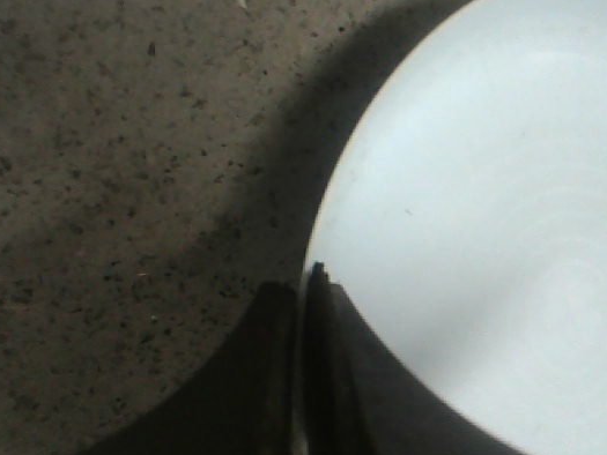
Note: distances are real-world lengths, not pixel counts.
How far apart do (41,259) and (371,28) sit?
0.109 meters

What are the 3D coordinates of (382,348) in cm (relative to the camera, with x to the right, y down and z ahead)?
(1.2, 1.9, 9.1)

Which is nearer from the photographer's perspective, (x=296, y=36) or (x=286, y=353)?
(x=286, y=353)

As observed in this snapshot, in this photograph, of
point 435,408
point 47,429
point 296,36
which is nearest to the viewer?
point 435,408

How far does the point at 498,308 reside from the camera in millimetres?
166

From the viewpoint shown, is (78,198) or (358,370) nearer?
(358,370)

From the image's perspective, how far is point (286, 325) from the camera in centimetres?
9.8

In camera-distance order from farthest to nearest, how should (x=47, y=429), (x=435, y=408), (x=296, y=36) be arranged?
(x=296, y=36), (x=47, y=429), (x=435, y=408)

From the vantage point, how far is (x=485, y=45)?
0.153 meters

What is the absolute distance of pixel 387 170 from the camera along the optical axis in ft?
0.490

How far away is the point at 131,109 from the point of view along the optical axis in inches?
5.61

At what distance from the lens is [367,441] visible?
2.59 inches

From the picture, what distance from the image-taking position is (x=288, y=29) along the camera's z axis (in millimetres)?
157

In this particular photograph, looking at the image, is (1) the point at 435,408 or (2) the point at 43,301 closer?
(1) the point at 435,408

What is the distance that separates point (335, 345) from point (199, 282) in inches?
2.49

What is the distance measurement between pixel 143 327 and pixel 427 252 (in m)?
0.077

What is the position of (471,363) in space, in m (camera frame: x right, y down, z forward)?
(0.047, 0.038, 0.164)

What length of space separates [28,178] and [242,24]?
0.068 meters

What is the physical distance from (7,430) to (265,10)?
0.399 ft

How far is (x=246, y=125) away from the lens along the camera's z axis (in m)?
0.151

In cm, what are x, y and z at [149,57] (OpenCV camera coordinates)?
(-4.0, -4.4, 14.5)

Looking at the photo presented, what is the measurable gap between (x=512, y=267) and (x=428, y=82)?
0.060 m

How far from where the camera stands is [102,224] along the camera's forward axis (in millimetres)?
139
